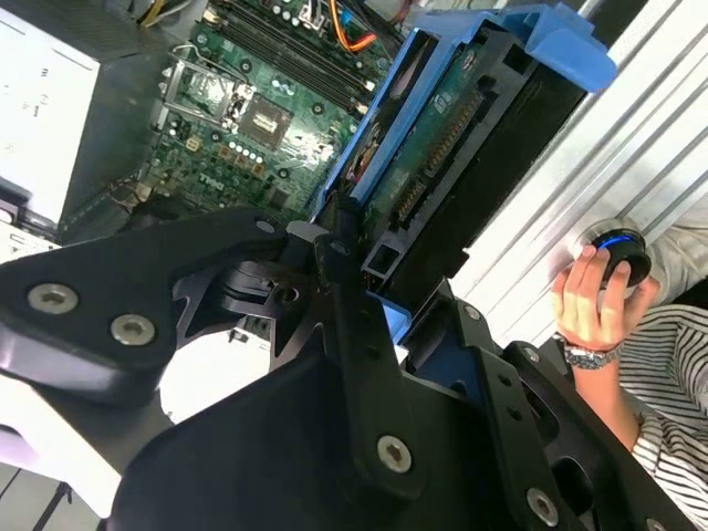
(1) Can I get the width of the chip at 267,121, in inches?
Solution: Approx. 1.6 inches.
